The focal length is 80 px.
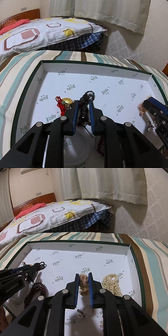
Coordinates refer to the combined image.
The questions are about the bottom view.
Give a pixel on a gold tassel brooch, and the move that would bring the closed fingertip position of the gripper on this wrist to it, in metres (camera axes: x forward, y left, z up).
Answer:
(83,281), offset (-0.014, 0.000, -0.001)

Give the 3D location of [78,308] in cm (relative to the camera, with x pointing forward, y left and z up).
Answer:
(10.8, 1.0, -9.3)

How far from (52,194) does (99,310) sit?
282.9cm

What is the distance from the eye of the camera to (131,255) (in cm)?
15.5

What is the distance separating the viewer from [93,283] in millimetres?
86

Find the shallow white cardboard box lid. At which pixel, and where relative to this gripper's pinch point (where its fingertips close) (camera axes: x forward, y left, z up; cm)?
[62, 245], offset (8.8, 6.0, 6.2)

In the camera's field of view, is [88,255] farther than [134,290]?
Yes

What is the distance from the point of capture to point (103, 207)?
2.234 ft

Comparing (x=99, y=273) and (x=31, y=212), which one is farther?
(x=31, y=212)

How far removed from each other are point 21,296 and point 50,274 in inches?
3.73

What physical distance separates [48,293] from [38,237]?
310 millimetres

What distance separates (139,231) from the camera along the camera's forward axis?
0.59 m

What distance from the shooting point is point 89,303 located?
0.368 ft

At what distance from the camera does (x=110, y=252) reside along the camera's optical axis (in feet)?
0.64

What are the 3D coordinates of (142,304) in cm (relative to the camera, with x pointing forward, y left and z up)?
(7.5, -8.8, -7.7)

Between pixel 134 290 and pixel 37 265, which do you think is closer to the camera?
pixel 134 290

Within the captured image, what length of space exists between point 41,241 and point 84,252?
5.45 inches

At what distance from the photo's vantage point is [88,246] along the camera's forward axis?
0.20 m

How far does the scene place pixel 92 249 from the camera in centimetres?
20.2
